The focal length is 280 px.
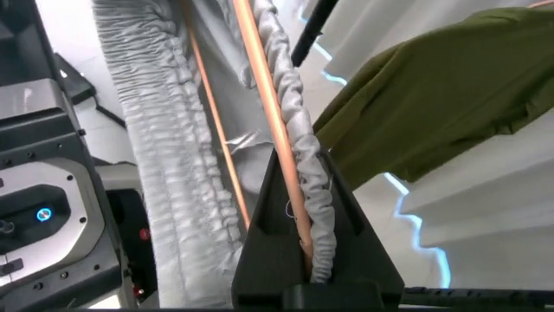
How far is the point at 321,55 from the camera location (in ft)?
5.29

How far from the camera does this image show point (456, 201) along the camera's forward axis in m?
1.13

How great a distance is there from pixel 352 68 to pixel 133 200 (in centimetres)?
123.2

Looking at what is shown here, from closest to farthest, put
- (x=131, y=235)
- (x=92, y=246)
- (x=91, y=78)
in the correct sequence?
1. (x=92, y=246)
2. (x=131, y=235)
3. (x=91, y=78)

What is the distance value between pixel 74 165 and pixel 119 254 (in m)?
0.14

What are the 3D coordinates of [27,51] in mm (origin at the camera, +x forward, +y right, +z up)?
(406, -369, 156)

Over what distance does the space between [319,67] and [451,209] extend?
97.1cm

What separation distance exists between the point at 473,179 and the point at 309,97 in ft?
2.67

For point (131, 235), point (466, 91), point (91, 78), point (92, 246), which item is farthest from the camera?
point (91, 78)

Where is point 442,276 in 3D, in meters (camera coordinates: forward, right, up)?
(1.289, 0.786, -0.566)

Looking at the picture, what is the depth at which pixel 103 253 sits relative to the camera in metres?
0.35

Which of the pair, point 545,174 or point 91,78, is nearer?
point 545,174

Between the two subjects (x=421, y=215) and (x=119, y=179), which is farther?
(x=421, y=215)

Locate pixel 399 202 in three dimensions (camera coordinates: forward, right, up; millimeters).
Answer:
(1366, 612, -226)

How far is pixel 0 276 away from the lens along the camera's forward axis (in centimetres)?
30.7

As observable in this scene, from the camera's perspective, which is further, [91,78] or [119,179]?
[91,78]

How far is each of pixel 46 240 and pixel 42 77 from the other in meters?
0.24

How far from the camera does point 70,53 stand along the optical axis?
3.639 feet

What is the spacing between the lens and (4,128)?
0.36 m

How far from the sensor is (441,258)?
1310mm

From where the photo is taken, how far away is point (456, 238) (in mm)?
1173

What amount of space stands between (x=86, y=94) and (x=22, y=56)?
0.73 metres

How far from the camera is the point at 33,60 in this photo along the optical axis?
40.4 cm
